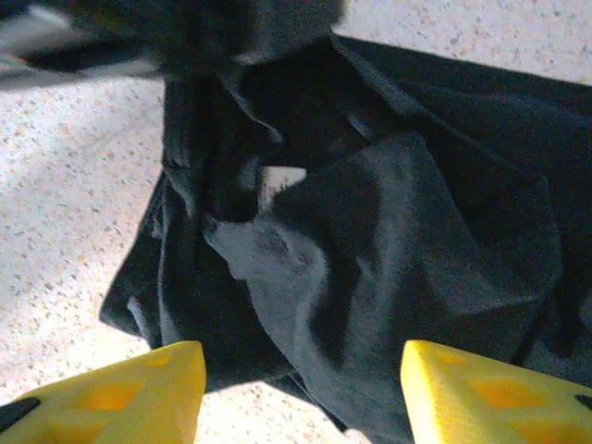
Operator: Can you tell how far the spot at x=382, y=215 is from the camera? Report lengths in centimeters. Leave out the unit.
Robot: 13.4
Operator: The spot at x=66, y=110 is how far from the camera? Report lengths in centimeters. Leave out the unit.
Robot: 24.7
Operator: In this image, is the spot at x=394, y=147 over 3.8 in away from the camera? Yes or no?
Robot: Yes
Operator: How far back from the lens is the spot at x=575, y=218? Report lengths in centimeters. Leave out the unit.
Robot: 17.1
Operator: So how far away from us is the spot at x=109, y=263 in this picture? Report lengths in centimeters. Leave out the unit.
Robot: 22.8
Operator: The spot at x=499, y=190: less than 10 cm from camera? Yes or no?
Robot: No
